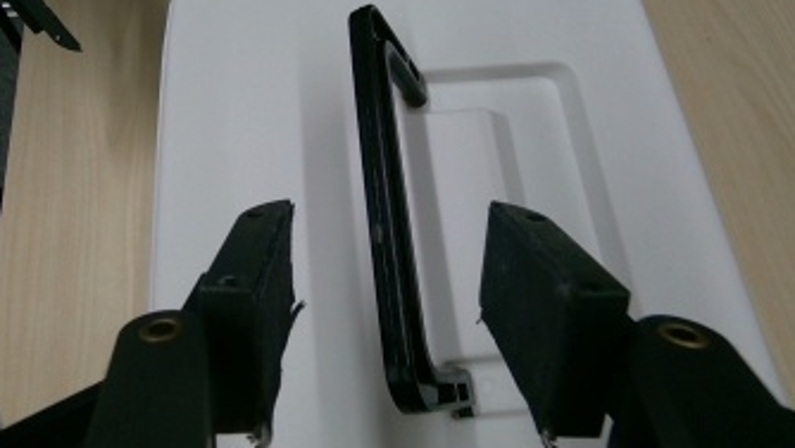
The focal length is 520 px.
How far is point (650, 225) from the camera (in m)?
0.16
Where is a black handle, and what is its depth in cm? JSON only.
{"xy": [427, 387], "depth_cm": 11.2}
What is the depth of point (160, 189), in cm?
16.8
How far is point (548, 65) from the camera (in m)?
0.18
